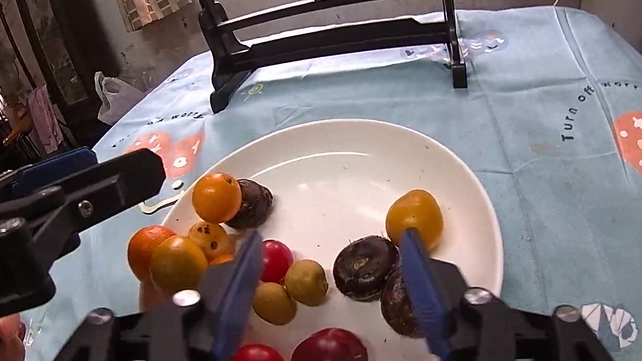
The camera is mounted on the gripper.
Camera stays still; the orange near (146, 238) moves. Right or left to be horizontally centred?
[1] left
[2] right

[2]

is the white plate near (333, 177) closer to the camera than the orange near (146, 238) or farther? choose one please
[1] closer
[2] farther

[2]

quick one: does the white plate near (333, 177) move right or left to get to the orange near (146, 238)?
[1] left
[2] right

[1]

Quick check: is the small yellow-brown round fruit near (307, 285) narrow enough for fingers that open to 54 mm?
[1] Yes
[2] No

[1]

